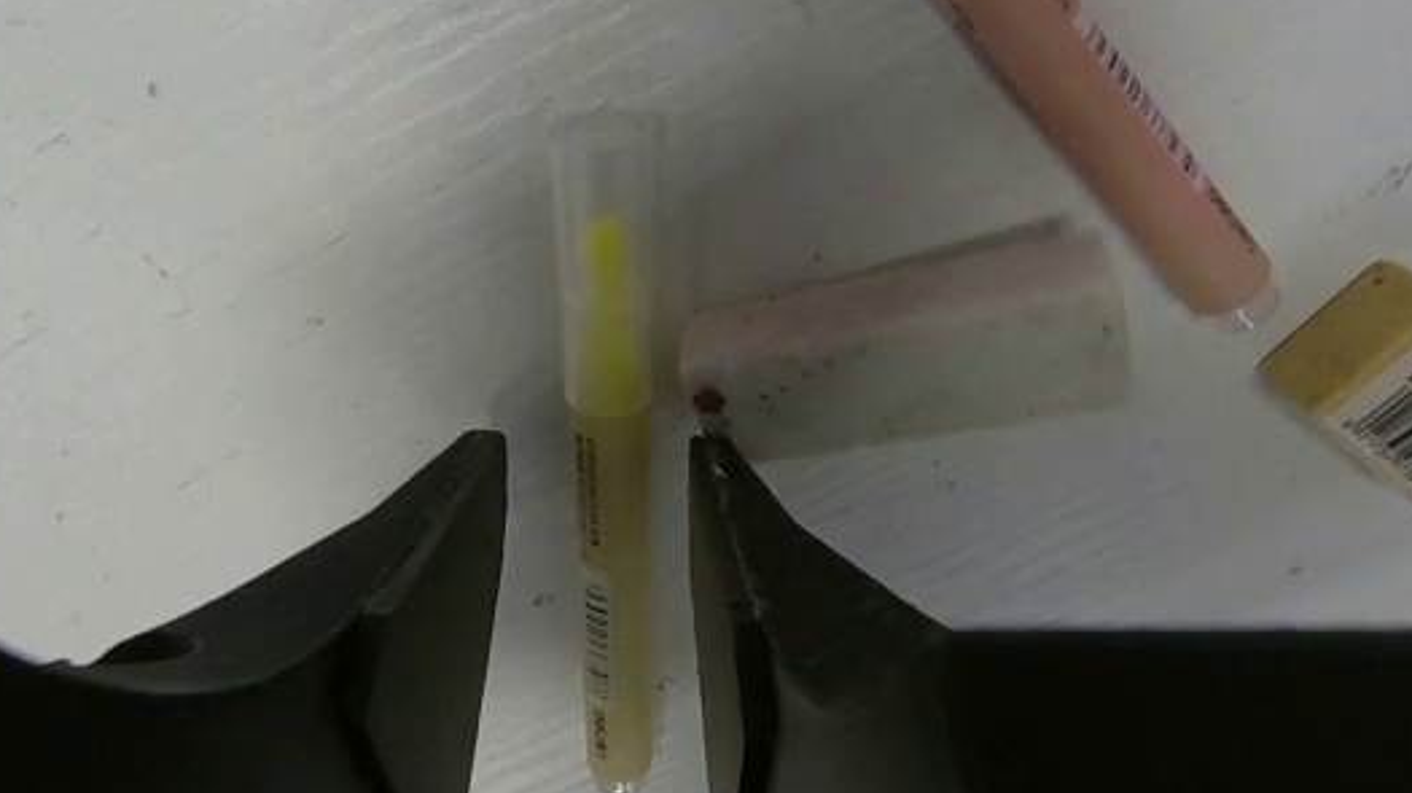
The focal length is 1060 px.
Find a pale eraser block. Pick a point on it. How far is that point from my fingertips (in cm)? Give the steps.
Where the fingertips would meet: pixel (592, 460), depth ≈ 14.9 cm
Pale eraser block: pixel (1001, 331), depth ≈ 13.3 cm
Forward = object depth - fingertip depth = 13.3 - 14.9 = -1.6 cm
Right of the fingertips ≈ 5.2 cm
Down from the fingertips ≈ -1.8 cm
Distance = √(forward² + right² + down²) = √((-1.6)² + 5.2² + (-1.8)²) = 5.7 cm
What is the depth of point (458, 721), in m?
0.108
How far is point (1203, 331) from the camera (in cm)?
15.0
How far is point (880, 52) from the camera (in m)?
0.129
